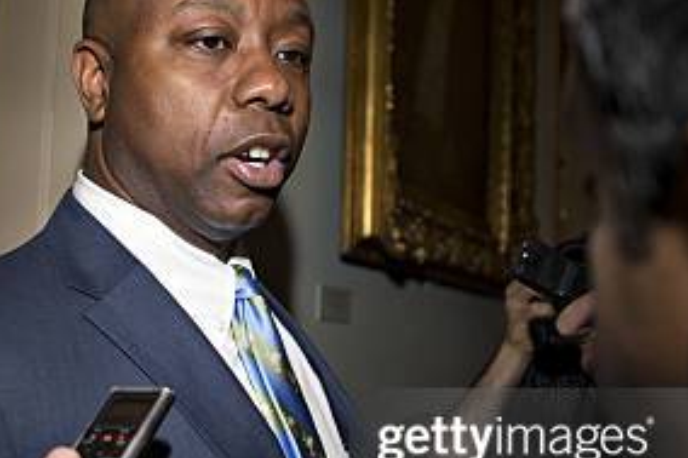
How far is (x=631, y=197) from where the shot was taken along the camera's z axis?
526 mm

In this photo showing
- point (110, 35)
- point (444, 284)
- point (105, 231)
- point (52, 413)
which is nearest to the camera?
point (52, 413)

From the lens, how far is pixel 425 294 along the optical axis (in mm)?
2869

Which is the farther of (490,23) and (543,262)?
(490,23)

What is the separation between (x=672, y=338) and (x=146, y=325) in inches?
24.7

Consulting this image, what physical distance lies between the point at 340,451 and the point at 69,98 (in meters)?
1.13

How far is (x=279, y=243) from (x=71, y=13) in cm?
58

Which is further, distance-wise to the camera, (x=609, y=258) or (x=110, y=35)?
(x=110, y=35)

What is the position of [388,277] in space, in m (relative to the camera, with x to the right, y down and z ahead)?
(0.10, 0.11, 2.68)

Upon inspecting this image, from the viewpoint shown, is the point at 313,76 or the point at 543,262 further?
the point at 313,76

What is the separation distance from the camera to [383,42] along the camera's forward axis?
250 cm

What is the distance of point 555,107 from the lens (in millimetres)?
3812

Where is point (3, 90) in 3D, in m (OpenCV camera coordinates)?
(-0.64, -0.26, 2.22)

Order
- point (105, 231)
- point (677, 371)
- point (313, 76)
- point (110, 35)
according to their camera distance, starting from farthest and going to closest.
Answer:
point (313, 76), point (110, 35), point (105, 231), point (677, 371)

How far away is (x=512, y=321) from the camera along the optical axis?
1.60 meters

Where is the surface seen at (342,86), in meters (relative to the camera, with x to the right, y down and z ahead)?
(0.00, -0.29, 2.48)

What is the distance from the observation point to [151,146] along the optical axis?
4.23 ft

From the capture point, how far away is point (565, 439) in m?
1.40

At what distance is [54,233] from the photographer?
1.16 m

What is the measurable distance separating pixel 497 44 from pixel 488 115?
0.20 meters

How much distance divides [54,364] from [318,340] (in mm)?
1369

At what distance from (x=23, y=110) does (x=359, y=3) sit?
73 centimetres

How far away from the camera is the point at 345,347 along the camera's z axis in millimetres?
2450
